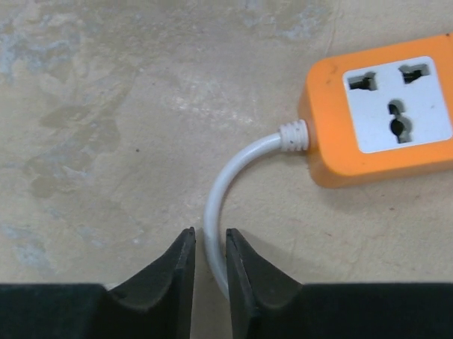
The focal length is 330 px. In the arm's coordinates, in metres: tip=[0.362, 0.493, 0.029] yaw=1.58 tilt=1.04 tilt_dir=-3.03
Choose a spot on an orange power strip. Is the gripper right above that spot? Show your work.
Orange power strip: at (413, 110)
Where the gripper would land: (212, 241)
Gap right in the picture ≈ 0.080 m
Gap up in the picture ≈ 0.046 m
Picture right, in the arm's axes = (cos(yaw), sin(yaw)) = (cos(1.58), sin(1.58)) = (-0.009, 1.000)
Picture up, in the arm's axes = (-sin(yaw), cos(yaw)) = (-1.000, -0.009)
Move = gap right · picture right + gap up · picture up = 0.080 · (-0.009, 1.000) + 0.046 · (-1.000, -0.009) = (-0.047, 0.080) m
Target = tip + move = (0.362, 0.493) + (-0.047, 0.080) = (0.315, 0.573) m
Length of the move = √((-0.047)² + 0.080²) = 0.093 m
Lined up (within 0.02 m)? 0.093 ≥ 0.02, so no
